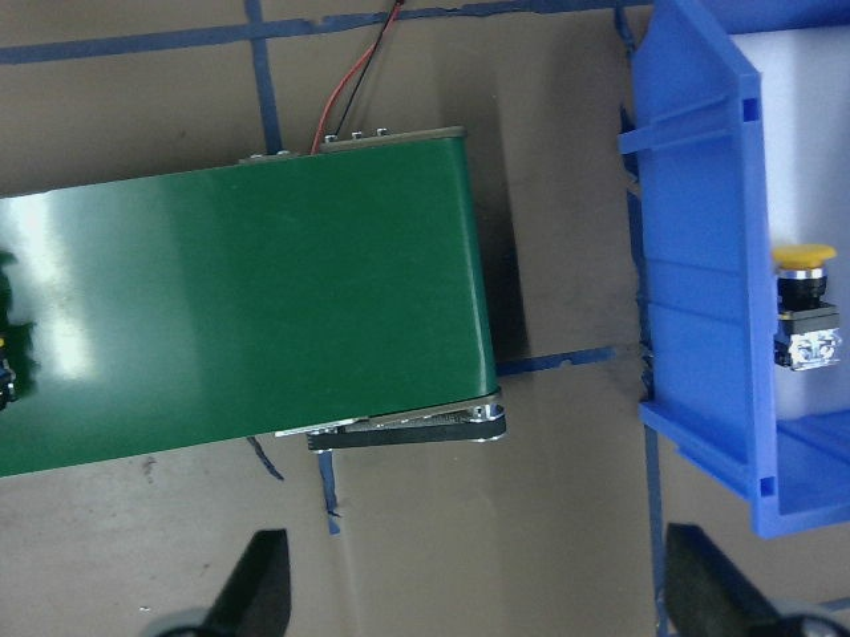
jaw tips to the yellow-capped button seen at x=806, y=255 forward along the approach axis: 24.6 centimeters
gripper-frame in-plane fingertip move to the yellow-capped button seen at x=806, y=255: 23.1 centimeters right; 7.2 centimeters up
